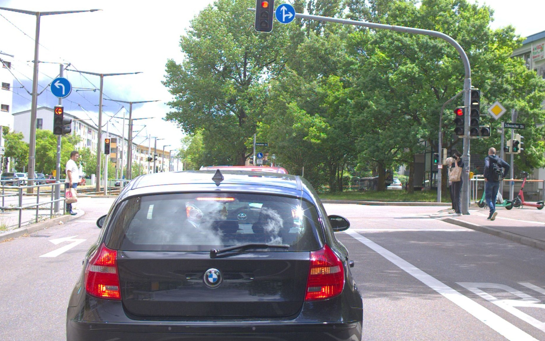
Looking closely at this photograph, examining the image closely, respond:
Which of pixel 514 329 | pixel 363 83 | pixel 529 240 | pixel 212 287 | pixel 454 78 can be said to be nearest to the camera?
pixel 212 287

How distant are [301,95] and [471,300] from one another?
62041mm

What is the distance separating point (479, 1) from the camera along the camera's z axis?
62.1 metres

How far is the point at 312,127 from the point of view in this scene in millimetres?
65179

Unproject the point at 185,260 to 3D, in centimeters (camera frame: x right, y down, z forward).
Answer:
(-46, 47, 536)

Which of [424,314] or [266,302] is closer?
[266,302]

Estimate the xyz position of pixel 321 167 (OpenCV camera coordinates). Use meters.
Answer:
(3.38, -0.18, 69.67)

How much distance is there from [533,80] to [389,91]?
916cm

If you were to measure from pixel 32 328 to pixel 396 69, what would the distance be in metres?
52.1

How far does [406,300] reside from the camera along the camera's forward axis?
36.6ft

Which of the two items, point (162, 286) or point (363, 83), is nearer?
point (162, 286)

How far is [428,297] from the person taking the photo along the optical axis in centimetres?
1157

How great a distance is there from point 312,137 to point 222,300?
202ft

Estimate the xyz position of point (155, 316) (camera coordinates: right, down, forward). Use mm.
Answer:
(-614, 757, 5276)

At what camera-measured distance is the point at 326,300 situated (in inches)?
213

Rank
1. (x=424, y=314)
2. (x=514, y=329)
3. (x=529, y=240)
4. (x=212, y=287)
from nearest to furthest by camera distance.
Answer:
1. (x=212, y=287)
2. (x=514, y=329)
3. (x=424, y=314)
4. (x=529, y=240)

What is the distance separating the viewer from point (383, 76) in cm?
5852

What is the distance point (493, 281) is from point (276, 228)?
719cm

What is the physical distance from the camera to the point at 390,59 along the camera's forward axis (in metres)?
61.5

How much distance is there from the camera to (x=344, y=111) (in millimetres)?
66221

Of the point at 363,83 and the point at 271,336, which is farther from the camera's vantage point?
the point at 363,83

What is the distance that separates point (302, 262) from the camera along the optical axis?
5.41 meters

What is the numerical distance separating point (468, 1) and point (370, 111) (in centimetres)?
879
